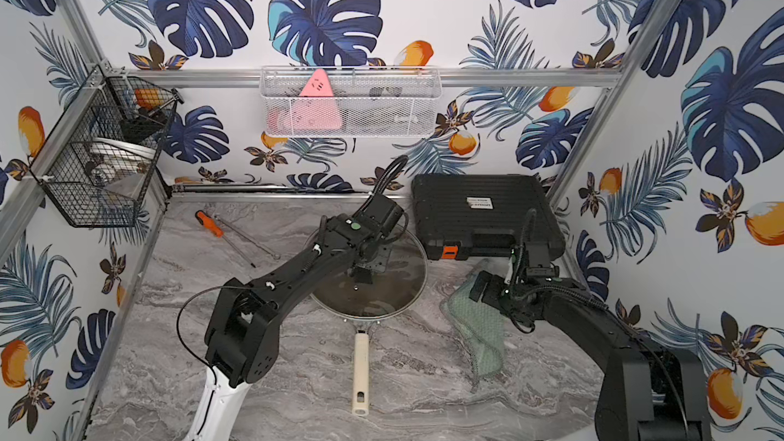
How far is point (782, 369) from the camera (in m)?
0.60
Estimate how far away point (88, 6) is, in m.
0.84
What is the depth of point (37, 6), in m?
0.77
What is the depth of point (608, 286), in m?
1.02
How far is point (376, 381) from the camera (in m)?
0.90
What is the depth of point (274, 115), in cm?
90.0
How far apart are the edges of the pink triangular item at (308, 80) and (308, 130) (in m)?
0.11
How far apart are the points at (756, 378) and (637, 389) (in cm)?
38.6
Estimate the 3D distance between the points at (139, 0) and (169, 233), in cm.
57.4
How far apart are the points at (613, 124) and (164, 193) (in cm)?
124.1
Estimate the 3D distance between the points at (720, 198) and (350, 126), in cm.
69.3
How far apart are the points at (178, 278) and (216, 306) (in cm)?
55.4
